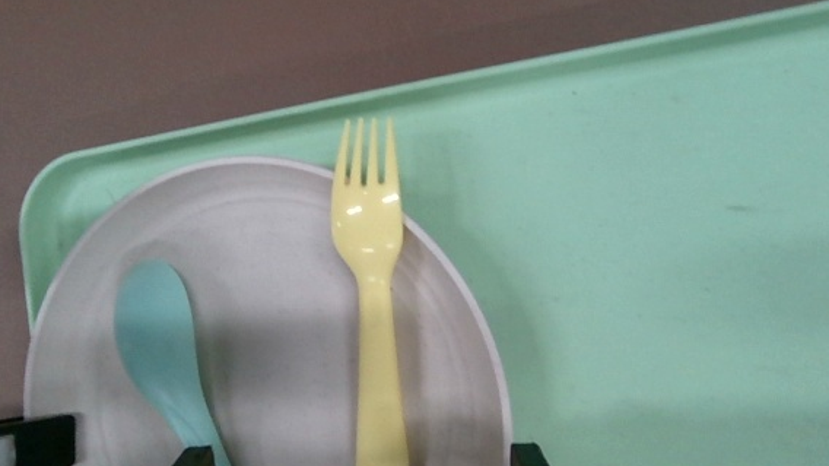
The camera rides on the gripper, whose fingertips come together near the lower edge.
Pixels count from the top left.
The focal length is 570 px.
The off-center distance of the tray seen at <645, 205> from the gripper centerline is 3.9 in to the right.
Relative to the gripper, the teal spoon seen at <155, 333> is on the left.
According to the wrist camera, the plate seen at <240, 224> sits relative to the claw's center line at 2.5 in up.
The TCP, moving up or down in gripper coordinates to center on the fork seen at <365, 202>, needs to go 2.9 in up.
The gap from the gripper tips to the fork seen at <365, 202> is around 3.3 in.
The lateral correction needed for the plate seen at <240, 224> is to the left.
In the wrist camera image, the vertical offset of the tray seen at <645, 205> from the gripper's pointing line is 2.9 in up.
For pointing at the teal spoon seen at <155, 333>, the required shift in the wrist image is up.
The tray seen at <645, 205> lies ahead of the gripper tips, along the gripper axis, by 1.7 in.
